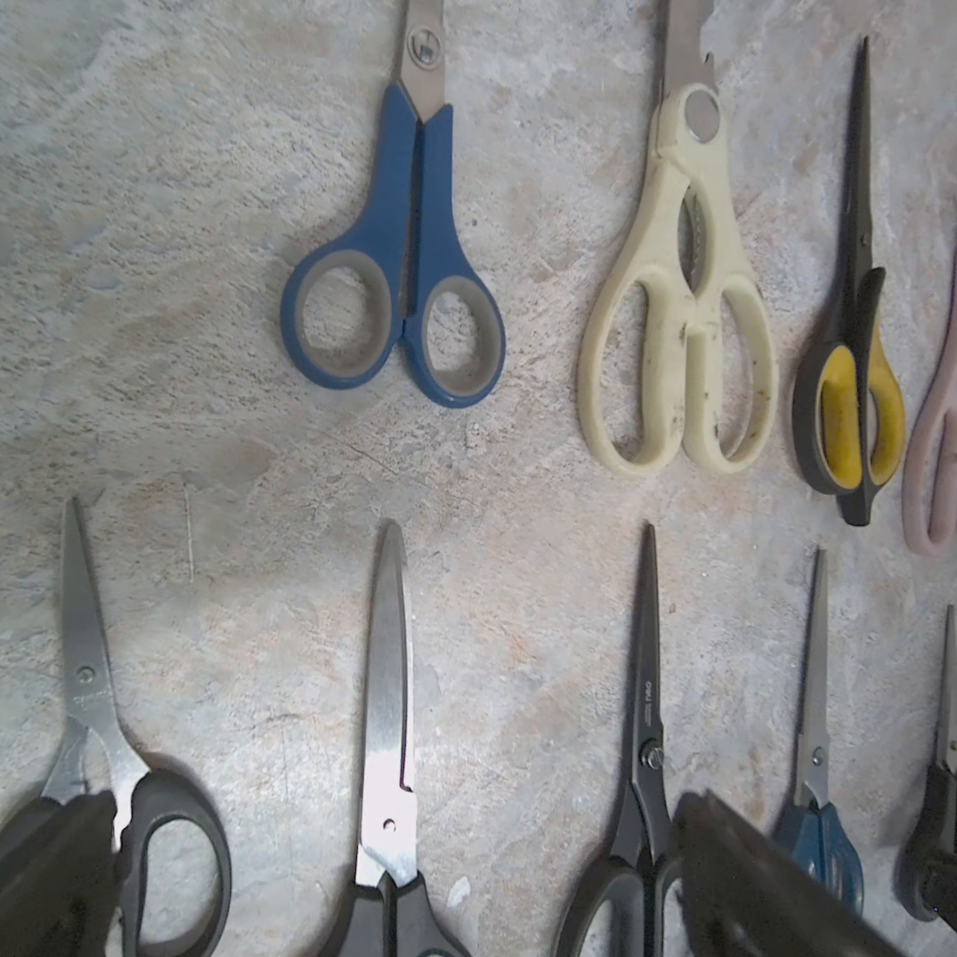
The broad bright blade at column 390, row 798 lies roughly 0.088 m from the fingertips.
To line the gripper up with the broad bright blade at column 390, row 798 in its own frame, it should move 0.003 m to the left and 0.069 m down.
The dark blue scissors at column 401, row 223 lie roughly 0.131 m from the fingertips.
